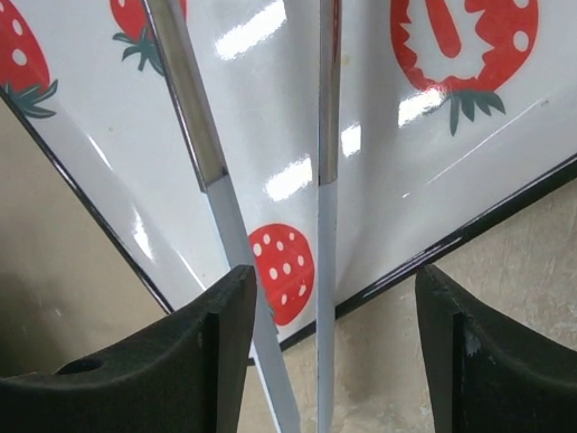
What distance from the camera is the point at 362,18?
0.163 meters

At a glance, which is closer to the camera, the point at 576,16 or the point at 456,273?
the point at 576,16

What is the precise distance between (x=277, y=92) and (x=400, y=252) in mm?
79

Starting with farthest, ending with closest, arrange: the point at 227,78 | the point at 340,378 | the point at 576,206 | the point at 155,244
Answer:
the point at 155,244 > the point at 340,378 > the point at 227,78 > the point at 576,206

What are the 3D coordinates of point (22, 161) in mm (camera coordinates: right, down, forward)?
(-169, -35, 327)

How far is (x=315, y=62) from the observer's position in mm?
179

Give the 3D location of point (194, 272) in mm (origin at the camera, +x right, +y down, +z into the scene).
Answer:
(-50, 30, 265)

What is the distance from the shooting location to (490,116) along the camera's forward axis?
150 mm

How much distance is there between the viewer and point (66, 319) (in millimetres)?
379

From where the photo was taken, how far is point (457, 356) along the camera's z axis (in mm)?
94

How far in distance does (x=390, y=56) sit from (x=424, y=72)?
1.3 cm

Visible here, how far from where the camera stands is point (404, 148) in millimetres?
171

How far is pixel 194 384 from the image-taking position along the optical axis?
3.40 inches

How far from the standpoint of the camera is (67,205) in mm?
318

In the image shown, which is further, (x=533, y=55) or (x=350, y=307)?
(x=350, y=307)

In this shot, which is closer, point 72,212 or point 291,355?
point 291,355

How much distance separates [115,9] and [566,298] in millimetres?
225

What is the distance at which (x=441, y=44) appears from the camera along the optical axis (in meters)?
0.151

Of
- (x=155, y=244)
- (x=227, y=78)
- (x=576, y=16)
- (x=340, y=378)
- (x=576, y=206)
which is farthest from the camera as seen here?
(x=155, y=244)

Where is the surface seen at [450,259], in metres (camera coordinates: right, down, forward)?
(0.063, 0.016, 0.181)

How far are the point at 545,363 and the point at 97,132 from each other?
0.823 ft

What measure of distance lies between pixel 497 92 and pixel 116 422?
5.42 inches
